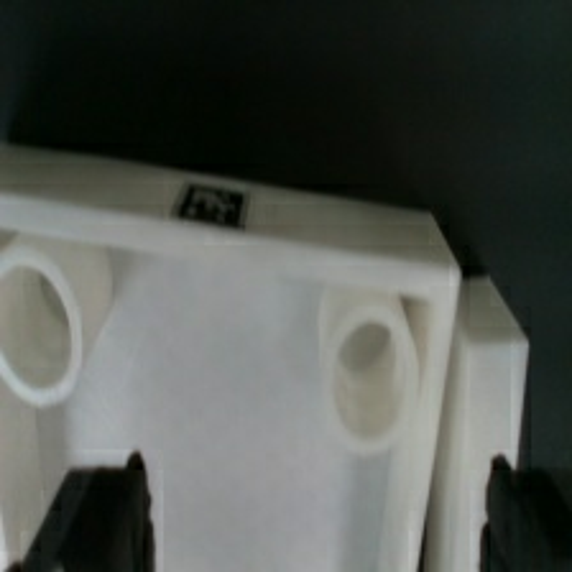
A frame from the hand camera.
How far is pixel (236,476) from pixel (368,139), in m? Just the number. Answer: 0.106
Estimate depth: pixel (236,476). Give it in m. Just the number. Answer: 0.192
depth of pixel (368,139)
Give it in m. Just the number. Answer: 0.159
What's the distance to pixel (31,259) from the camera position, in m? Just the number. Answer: 0.146
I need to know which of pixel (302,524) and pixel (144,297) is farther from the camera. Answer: pixel (302,524)
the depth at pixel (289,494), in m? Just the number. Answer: 0.194
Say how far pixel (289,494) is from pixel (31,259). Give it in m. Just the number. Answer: 0.122
